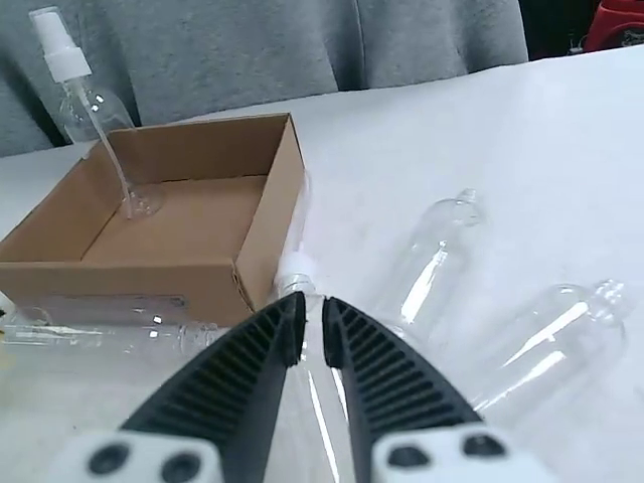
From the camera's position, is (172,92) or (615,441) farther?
(172,92)

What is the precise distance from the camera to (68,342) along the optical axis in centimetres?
29.5

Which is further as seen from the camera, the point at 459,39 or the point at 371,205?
the point at 459,39

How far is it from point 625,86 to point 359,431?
485 mm

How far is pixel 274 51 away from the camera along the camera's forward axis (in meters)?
0.488

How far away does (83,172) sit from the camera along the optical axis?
37.6 cm

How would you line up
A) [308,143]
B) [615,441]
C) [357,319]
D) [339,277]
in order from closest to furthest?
[357,319] < [615,441] < [339,277] < [308,143]

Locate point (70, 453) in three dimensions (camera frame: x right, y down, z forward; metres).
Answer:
(-0.041, 0.033, 0.072)

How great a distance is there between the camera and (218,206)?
396mm

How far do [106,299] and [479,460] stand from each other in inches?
10.28

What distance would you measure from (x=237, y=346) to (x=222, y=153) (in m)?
0.328

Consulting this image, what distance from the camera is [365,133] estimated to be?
0.448m

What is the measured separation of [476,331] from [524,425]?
0.057 m

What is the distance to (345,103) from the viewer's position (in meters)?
0.504

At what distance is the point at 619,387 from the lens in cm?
22.2

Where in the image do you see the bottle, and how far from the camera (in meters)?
(84, 101), 0.328 meters

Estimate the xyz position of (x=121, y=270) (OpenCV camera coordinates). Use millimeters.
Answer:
(-116, 16, 254)

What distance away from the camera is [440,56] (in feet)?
1.652
